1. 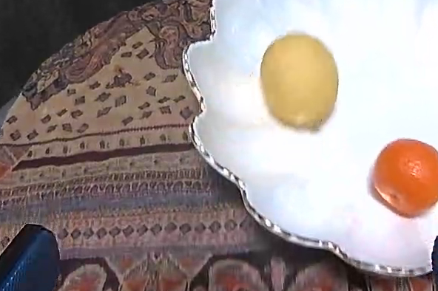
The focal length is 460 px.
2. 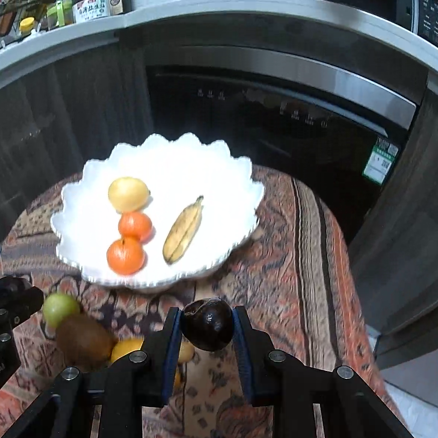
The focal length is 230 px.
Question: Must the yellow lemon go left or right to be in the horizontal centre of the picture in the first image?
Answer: left

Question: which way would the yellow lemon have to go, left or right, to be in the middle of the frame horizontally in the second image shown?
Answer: right

